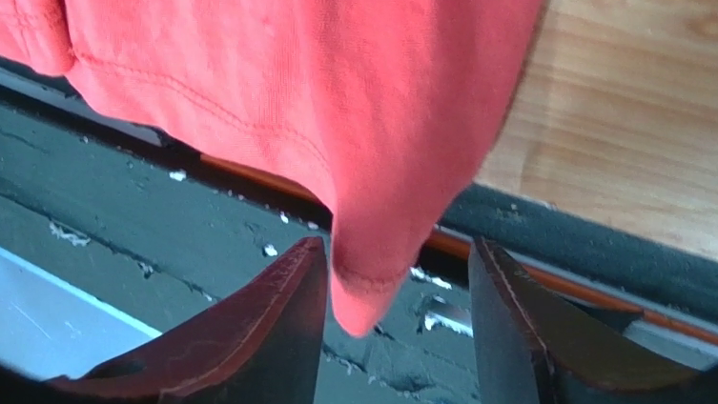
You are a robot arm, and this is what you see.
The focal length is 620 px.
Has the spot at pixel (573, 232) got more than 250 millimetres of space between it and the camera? No.
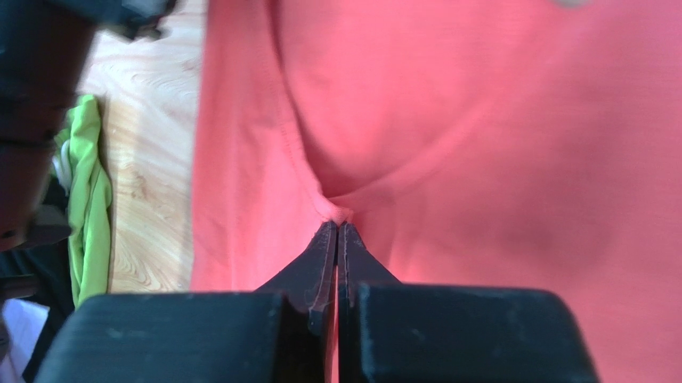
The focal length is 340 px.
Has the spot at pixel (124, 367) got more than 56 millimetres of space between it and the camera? No.
